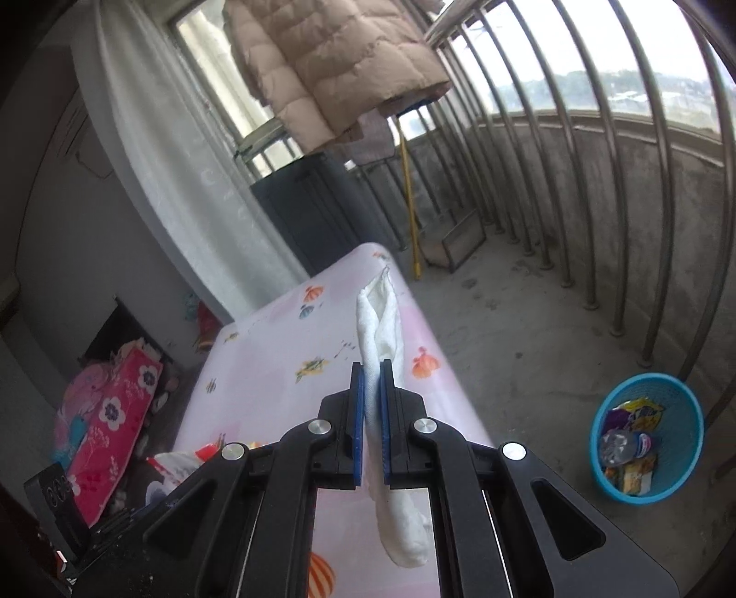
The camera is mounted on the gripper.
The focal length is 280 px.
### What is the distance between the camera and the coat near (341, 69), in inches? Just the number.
21.3

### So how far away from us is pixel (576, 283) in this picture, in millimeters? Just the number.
808

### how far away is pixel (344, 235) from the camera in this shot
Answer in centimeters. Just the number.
104.7

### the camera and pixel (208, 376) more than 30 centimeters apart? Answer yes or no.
yes

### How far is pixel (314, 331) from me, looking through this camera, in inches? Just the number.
20.8

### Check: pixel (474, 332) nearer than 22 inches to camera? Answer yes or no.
no

